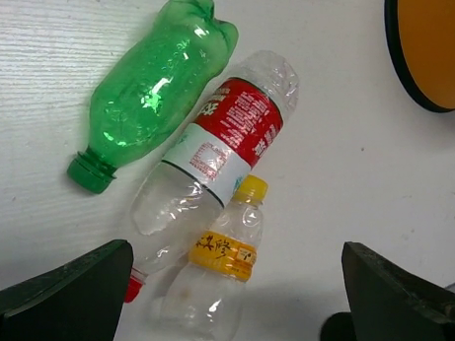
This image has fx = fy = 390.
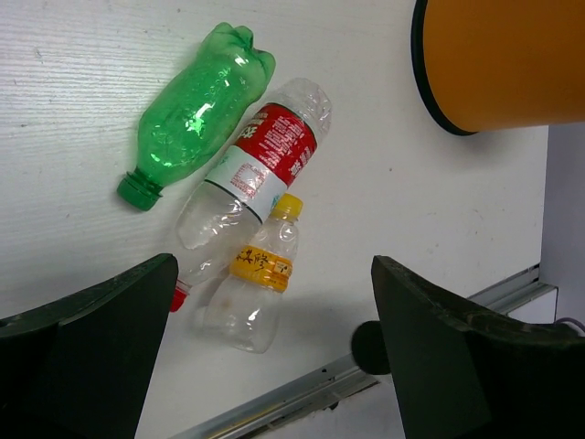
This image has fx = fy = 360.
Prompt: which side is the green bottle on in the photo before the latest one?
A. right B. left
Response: B. left

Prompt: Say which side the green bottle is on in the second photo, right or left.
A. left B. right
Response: A. left

